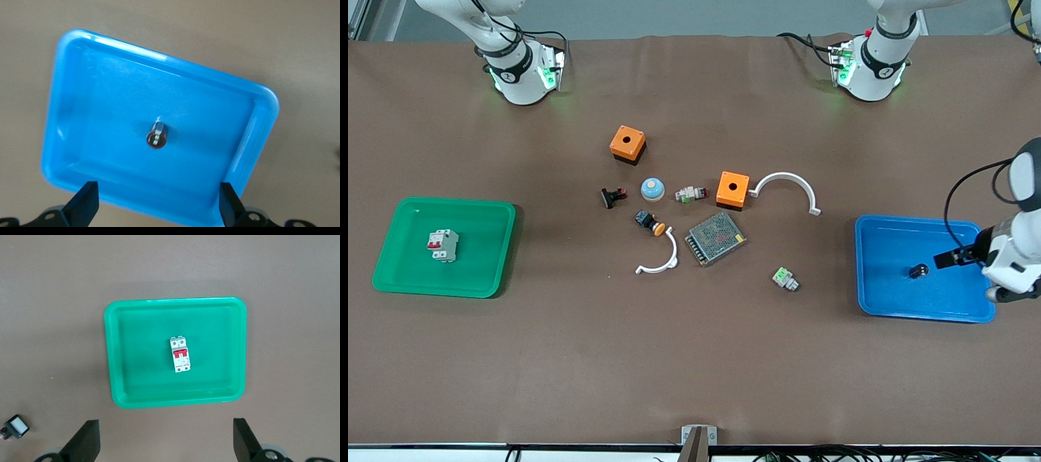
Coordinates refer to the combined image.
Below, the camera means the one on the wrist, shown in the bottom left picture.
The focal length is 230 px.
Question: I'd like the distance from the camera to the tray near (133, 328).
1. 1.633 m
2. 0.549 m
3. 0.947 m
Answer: 2

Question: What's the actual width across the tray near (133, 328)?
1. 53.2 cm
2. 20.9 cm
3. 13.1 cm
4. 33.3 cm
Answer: 4

